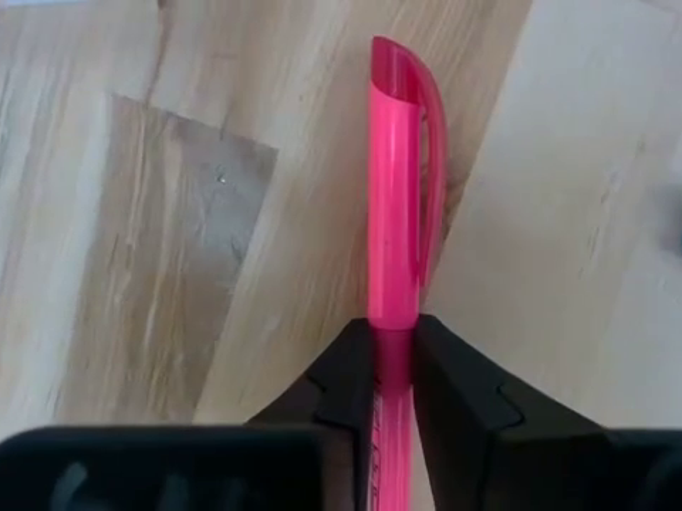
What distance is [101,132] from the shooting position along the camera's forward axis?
0.105m

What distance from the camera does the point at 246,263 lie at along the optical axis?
4.24 inches

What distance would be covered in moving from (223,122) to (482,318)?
75 millimetres

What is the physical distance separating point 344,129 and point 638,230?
72 mm

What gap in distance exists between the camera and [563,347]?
0.355ft

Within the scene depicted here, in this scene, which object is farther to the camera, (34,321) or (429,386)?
(34,321)

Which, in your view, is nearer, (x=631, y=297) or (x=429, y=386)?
(x=429, y=386)

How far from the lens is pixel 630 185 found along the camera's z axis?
0.104 meters

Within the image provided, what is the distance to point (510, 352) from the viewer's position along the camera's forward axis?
10.9 centimetres

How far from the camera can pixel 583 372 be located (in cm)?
10.9

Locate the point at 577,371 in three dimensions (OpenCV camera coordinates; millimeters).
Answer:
(57, 28, 109)

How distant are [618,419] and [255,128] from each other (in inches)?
4.39

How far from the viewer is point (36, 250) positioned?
10.8 centimetres

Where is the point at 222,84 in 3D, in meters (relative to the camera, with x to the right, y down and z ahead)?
(-0.026, -0.038, 0.104)

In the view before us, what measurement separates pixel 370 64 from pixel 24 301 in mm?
97

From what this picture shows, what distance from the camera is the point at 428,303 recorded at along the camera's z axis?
10.8cm
